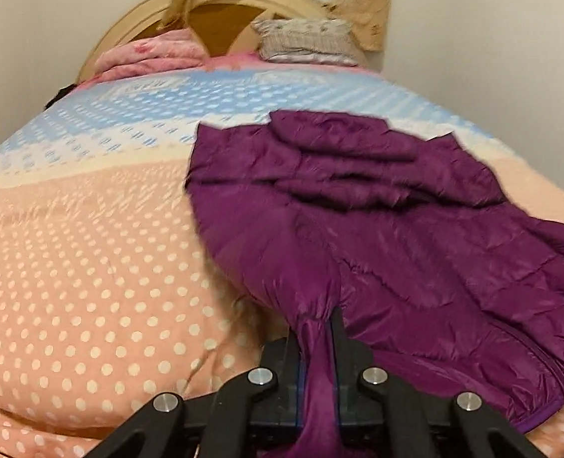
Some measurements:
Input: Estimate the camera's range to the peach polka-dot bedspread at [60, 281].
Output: Roughly 0.260m.
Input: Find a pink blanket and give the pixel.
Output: [150, 56]
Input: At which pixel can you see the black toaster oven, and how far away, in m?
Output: I can't answer that: there isn't a black toaster oven in the photo.
